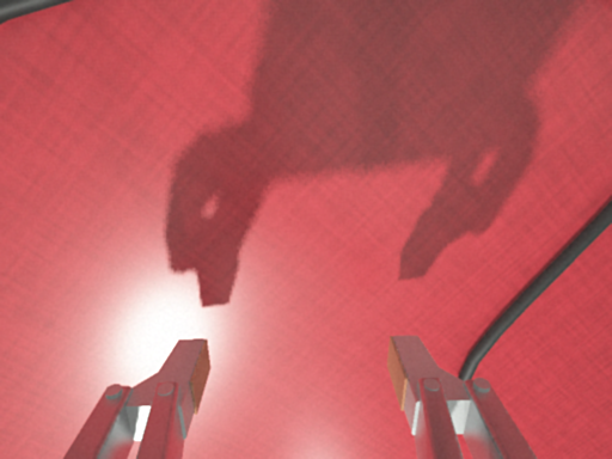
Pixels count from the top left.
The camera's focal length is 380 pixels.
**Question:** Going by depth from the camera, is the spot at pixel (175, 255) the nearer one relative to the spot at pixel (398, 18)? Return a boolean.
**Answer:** false

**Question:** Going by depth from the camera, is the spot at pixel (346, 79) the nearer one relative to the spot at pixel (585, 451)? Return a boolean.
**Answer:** true

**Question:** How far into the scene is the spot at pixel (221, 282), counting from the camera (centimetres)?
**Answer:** 14.9 centimeters

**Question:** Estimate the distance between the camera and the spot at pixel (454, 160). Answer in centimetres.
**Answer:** 14.2 centimeters

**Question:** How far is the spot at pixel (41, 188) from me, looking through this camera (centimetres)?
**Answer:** 12.7 centimeters

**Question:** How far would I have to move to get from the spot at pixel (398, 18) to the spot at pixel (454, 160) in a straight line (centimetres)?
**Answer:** 5.4 centimeters

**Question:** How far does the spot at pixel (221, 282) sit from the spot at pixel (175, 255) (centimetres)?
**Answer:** 2.1 centimeters

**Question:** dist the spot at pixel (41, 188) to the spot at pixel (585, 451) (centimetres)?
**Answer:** 30.8 centimeters

